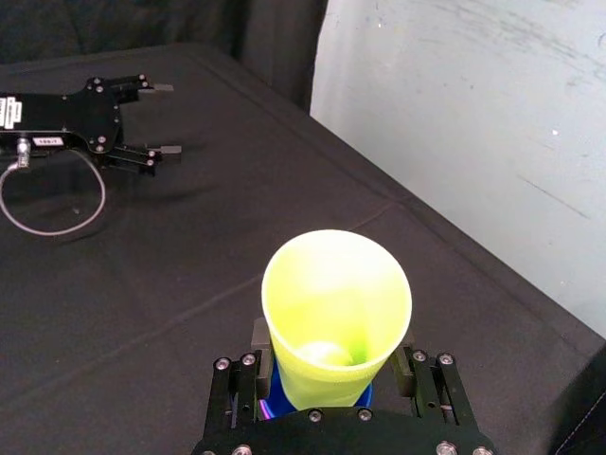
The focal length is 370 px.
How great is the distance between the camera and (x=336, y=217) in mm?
438

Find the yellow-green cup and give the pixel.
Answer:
(336, 304)

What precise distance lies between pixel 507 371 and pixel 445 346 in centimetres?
5.5

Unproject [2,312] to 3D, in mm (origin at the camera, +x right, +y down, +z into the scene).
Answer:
(-256, 66, 311)

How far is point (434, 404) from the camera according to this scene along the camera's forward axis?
14.2 cm

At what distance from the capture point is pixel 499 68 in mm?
593

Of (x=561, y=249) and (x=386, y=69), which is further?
(x=386, y=69)

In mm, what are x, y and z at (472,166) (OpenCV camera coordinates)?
(309, -125, 691)

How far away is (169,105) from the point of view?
0.575 meters

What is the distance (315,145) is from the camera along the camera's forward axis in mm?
541

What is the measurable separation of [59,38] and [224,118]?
35.0 centimetres

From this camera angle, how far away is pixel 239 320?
33.0cm

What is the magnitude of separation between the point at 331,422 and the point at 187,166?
0.415m

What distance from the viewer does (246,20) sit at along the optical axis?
0.771 metres

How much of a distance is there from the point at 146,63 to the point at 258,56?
23.8cm

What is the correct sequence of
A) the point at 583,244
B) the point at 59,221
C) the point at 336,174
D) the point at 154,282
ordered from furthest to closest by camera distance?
the point at 583,244 → the point at 336,174 → the point at 59,221 → the point at 154,282

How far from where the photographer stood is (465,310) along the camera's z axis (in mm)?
363

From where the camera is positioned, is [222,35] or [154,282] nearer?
[154,282]
